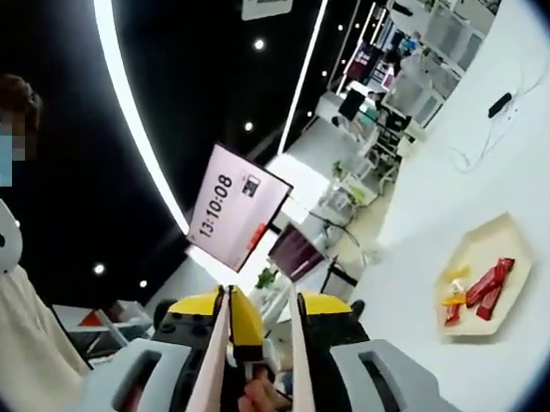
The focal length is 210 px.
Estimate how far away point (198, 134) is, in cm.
269.2
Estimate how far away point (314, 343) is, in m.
0.063
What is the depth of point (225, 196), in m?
0.885
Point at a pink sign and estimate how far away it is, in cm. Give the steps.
Pixel: (242, 197)
Edges: (200, 190), (265, 229)
Apparent size = sqrt((265 - 200)**2 + (229 - 190)**2) = 76 px
Physical size ~ 33.5 cm
Depth = focal length * physical size / apparent size = 210 * 33.5 / 76 = 92.6 cm
